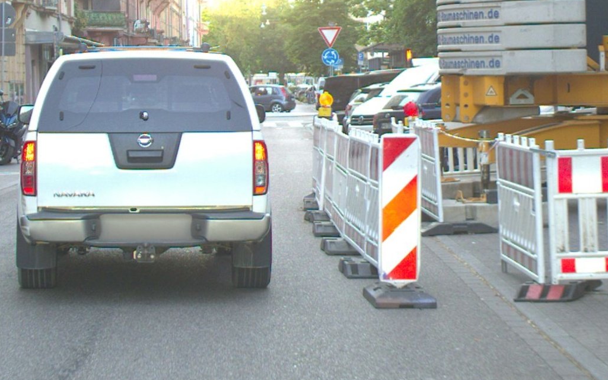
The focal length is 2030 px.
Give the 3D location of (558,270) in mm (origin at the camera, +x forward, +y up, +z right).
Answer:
(16763, -654, 2084)

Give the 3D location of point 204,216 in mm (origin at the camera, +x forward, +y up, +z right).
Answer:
(13925, -176, -681)

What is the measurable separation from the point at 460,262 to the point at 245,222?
4.40m

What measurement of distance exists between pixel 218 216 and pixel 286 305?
800mm

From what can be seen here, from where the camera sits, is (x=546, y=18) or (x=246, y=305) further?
(x=546, y=18)

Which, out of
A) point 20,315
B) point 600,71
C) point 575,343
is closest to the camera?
point 575,343

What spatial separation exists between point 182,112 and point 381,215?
253 cm

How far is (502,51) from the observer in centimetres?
2276

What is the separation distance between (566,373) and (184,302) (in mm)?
3993

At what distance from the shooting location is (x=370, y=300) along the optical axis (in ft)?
48.1

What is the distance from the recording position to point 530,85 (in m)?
23.2

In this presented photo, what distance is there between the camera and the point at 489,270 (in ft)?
56.1

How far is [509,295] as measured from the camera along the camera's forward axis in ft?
49.4

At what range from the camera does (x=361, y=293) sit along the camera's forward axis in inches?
589

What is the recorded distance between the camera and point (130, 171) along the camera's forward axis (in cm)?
1373

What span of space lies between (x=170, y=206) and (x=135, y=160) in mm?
396

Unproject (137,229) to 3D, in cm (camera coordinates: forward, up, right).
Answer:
(1383, -26, -114)

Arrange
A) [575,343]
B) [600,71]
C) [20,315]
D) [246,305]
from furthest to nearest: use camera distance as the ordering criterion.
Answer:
[600,71]
[246,305]
[20,315]
[575,343]

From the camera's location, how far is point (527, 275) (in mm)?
16349

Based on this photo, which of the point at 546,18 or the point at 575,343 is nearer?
the point at 575,343

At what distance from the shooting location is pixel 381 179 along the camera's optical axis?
16.7 meters

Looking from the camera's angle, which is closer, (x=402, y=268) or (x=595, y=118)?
(x=402, y=268)

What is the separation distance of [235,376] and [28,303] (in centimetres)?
367
